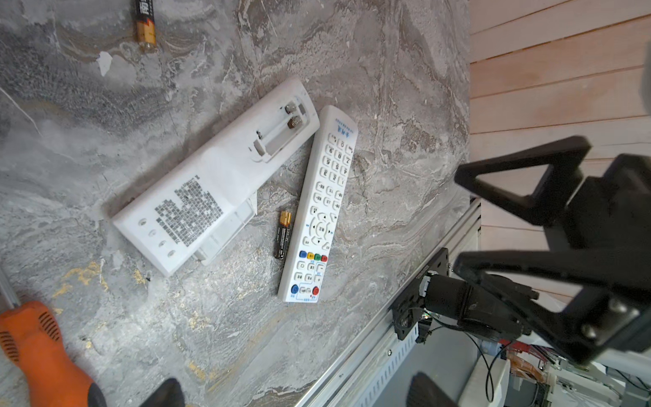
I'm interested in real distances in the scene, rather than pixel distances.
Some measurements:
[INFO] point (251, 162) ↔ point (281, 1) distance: 14cm
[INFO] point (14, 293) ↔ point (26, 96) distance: 10cm
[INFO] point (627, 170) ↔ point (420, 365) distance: 47cm
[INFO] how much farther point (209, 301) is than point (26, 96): 8cm
